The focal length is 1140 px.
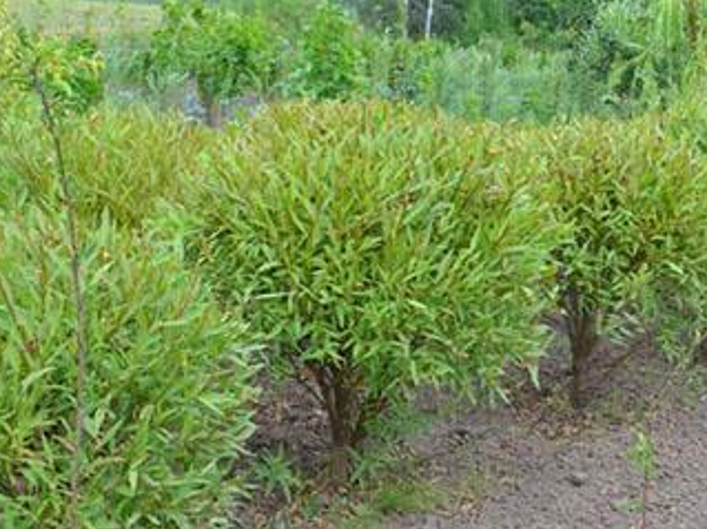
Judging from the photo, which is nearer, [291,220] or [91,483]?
[91,483]

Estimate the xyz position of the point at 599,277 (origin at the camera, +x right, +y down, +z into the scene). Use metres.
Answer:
(0.84, 0.05, 3.81)

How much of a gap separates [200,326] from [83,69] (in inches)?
224

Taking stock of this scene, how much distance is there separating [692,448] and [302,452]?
132cm

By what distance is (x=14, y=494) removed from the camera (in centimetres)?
239

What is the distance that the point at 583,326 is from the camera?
4.03 meters

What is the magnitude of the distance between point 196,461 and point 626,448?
5.80ft

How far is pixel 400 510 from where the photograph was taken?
3283mm

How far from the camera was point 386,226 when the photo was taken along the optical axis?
9.81 ft

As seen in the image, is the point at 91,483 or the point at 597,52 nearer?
the point at 91,483

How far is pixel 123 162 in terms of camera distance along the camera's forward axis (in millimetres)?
4026

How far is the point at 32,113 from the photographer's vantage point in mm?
5211

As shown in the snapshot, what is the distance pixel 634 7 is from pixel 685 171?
14.7 ft

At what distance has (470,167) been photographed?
124 inches

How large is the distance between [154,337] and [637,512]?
163cm

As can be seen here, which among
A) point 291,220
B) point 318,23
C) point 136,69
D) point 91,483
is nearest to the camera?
point 91,483

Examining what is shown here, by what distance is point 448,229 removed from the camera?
307 cm

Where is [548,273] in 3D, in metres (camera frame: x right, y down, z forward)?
(0.59, 0.03, 3.42)

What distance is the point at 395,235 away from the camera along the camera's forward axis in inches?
118

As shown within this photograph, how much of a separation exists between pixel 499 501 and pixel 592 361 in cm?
126

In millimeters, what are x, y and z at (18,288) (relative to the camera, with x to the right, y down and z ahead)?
(-708, 52, 2491)

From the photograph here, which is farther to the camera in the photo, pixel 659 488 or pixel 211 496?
pixel 659 488

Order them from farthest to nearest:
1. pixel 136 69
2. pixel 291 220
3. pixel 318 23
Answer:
pixel 136 69
pixel 318 23
pixel 291 220
